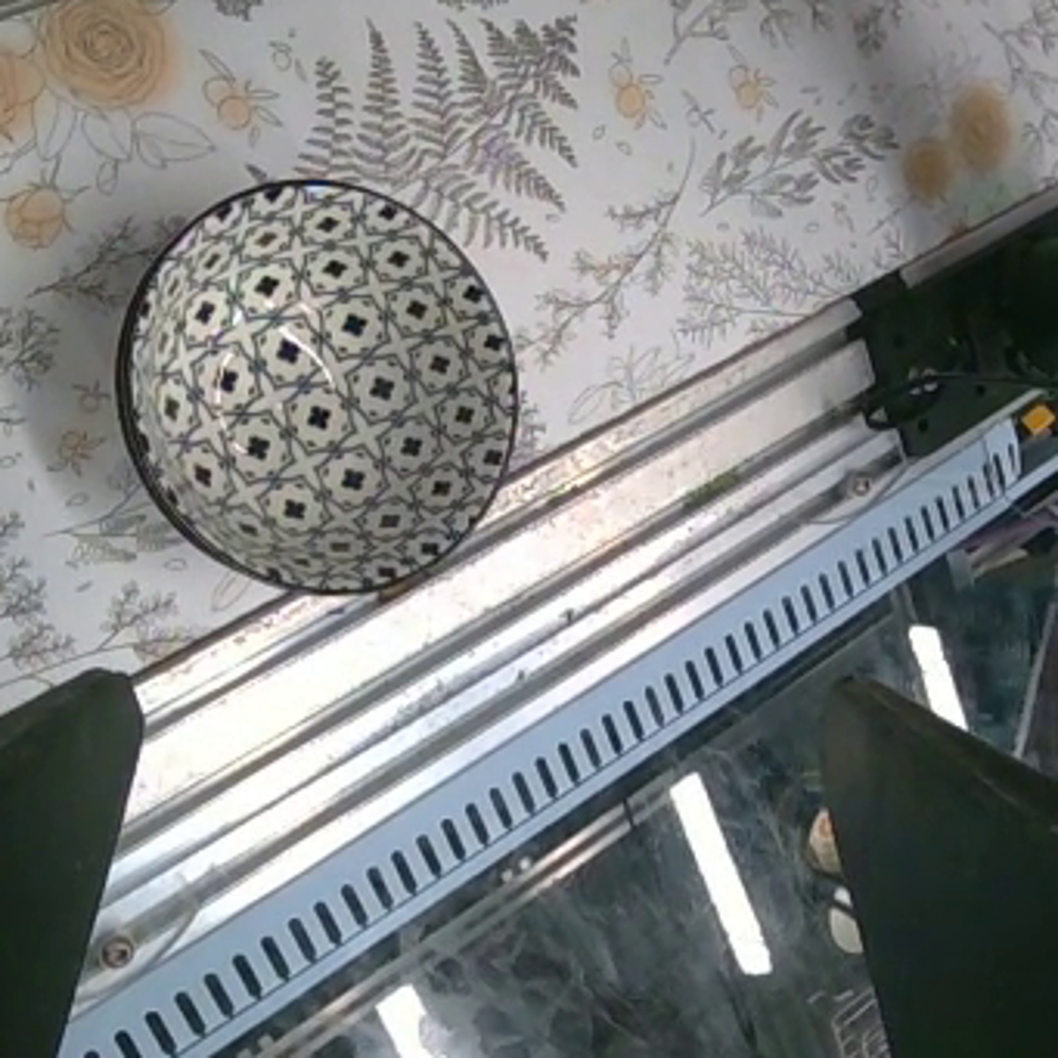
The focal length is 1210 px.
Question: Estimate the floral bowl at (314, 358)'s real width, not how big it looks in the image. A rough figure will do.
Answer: 0.11 m.

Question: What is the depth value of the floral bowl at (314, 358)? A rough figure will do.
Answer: 0.33 m.

